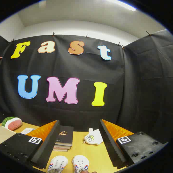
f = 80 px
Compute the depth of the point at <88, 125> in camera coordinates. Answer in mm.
843 mm
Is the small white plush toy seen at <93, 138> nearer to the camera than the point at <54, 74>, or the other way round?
the small white plush toy seen at <93, 138>
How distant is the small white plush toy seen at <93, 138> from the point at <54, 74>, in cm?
80.7 cm
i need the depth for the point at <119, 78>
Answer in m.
0.971 m
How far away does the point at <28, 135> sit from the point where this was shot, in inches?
2.5 in
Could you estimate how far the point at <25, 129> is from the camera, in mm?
458 mm
